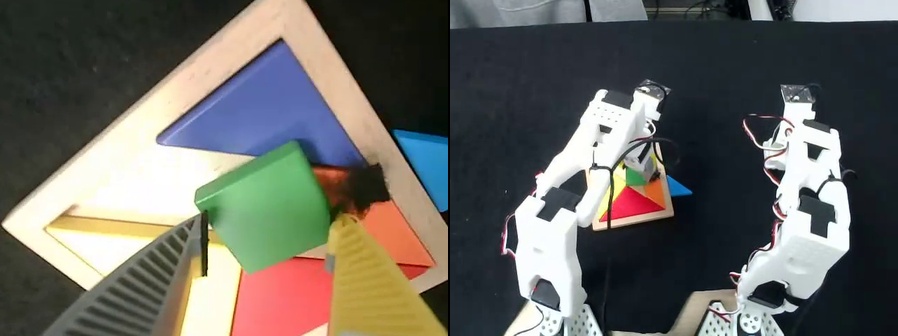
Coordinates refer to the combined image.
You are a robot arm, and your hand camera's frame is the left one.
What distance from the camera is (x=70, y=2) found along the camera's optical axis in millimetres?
109

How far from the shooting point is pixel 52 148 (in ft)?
0.427

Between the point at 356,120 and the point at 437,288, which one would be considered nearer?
the point at 356,120

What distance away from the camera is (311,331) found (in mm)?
159

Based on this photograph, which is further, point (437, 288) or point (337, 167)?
point (437, 288)

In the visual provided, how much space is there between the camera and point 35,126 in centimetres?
12.7

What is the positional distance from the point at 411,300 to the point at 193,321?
0.306 feet

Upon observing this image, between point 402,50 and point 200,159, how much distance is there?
0.217 ft

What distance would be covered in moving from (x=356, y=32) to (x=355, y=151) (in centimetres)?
3.4

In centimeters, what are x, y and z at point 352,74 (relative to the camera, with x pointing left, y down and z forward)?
(-3.8, -2.7, 11.7)

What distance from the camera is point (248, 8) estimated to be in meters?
0.105

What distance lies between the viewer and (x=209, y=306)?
0.501 feet

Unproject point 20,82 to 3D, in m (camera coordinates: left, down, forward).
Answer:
(0.061, -0.025, 0.120)

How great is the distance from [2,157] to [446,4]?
0.457ft

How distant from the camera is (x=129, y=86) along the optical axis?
120 mm

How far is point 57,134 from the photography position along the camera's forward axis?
5.04 inches
